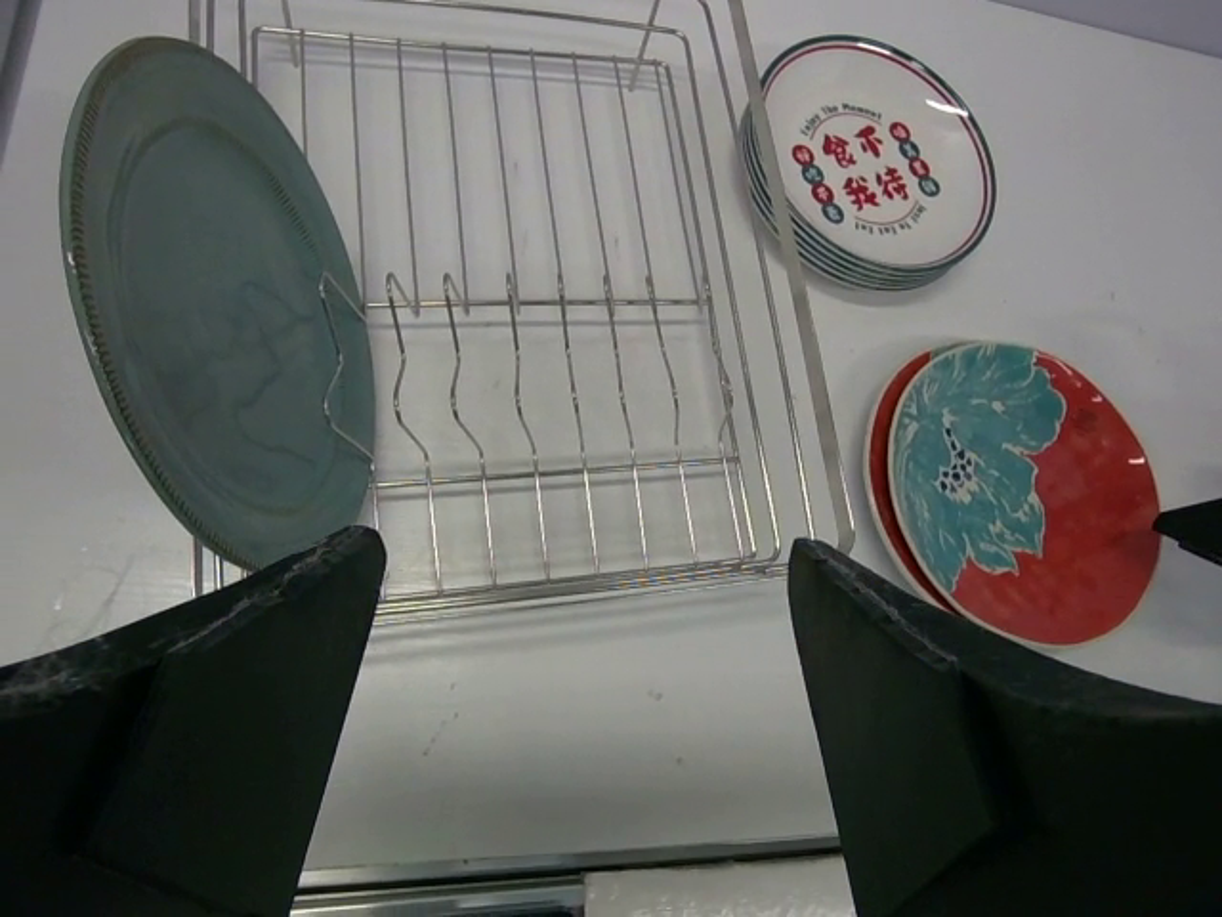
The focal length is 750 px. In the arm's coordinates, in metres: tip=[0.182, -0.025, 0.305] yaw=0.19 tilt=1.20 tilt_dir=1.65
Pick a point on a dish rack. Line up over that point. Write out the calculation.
Dish rack: at (600, 421)
Where the gripper would land: (464, 646)
Offset right in the picture ~ 0.077 m
Offset up in the picture ~ 0.141 m
Picture right, in the arm's axes = (cos(yaw), sin(yaw)) = (cos(0.19), sin(0.19)) = (0.982, 0.189)
Picture up, in the arm's axes = (-sin(yaw), cos(yaw)) = (-0.189, 0.982)
Move = offset right * picture right + offset up * picture up = 0.077 * (0.982, 0.189) + 0.141 * (-0.189, 0.982) = (0.049, 0.153) m
Target = tip + move = (0.182, -0.025) + (0.049, 0.153) = (0.231, 0.128) m
Length of the move = sqrt(0.049**2 + 0.153**2) = 0.161 m
Lined up before the move (within 0.02 m)? 0.161 >= 0.02, so no
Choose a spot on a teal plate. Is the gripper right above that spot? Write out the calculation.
Teal plate: at (197, 224)
Where the gripper would land: (464, 646)
Offset right in the picture ~ -0.123 m
Offset up in the picture ~ 0.144 m
Picture right, in the arm's axes = (cos(yaw), sin(yaw)) = (cos(0.19), sin(0.19)) = (0.982, 0.189)
Picture up, in the arm's axes = (-sin(yaw), cos(yaw)) = (-0.189, 0.982)
Move = offset right * picture right + offset up * picture up = -0.123 * (0.982, 0.189) + 0.144 * (-0.189, 0.982) = (-0.148, 0.118) m
Target = tip + move = (0.182, -0.025) + (-0.148, 0.118) = (0.034, 0.093) m
Length of the move = sqrt((-0.148)**2 + 0.118**2) = 0.189 m
Lined up (within 0.02 m)? 0.189 >= 0.02, so no
